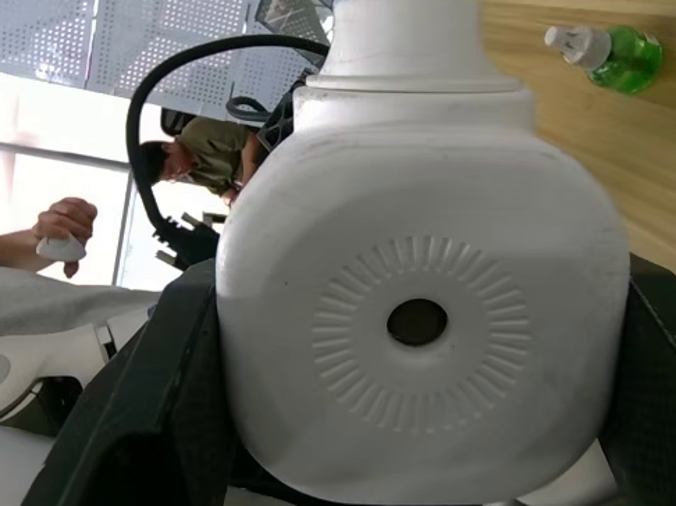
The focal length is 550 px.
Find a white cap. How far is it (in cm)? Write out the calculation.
Location: (586, 45)
Opposite edges: (577, 27), (577, 66)
Size in the image = 66 - 27 = 39 px
Actual size: about 2.6 cm
Depth = focal length * actual size / size in the image = 550 * 2.6 / 39 = 36.7 cm
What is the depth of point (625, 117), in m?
0.41
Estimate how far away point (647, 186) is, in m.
0.38
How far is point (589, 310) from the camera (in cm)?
7.1
